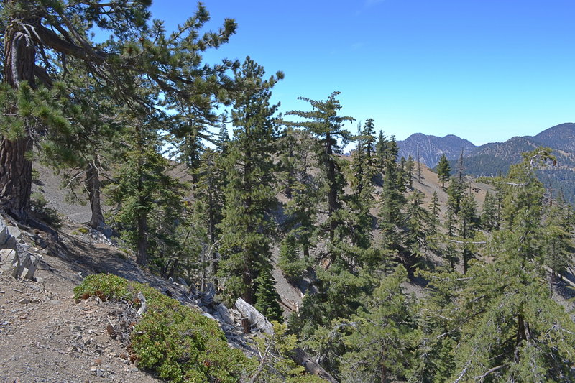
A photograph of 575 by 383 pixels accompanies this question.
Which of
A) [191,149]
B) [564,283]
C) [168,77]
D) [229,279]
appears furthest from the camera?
[564,283]

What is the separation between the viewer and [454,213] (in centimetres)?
6962

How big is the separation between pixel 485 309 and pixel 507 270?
1.85 metres

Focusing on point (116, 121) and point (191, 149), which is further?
point (191, 149)

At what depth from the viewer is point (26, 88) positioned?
22.9ft

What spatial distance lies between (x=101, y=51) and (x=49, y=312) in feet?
22.2

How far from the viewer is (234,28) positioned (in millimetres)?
8953

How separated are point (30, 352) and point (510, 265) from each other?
10916mm

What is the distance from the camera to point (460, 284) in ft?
35.6

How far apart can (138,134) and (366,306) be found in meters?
13.3

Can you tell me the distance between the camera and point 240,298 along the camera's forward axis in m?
15.7

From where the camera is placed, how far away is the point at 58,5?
739 centimetres

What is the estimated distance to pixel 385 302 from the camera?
1286cm

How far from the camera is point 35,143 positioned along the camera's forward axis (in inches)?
296

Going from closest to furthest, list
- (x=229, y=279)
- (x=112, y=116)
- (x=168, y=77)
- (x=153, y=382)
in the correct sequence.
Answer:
(x=153, y=382) → (x=168, y=77) → (x=112, y=116) → (x=229, y=279)

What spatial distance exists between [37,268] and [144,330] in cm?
351

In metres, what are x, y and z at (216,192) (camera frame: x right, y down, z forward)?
(-5.09, 0.05, 23.33)

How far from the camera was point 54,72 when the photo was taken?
1074 cm

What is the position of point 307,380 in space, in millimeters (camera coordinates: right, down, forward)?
(562, 5187, 8898)

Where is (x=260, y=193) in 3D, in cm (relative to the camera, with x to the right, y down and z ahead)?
(-126, 10, 1520)

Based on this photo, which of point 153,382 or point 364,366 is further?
point 364,366

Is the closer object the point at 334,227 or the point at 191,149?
the point at 334,227

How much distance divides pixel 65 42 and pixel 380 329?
13.9 metres
